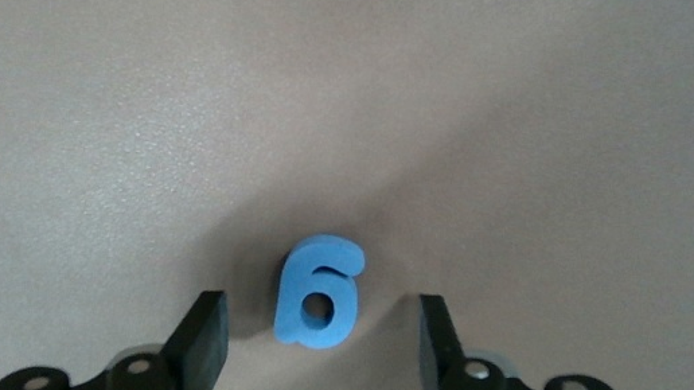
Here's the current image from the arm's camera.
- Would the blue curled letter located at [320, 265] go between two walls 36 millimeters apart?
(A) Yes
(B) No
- (A)
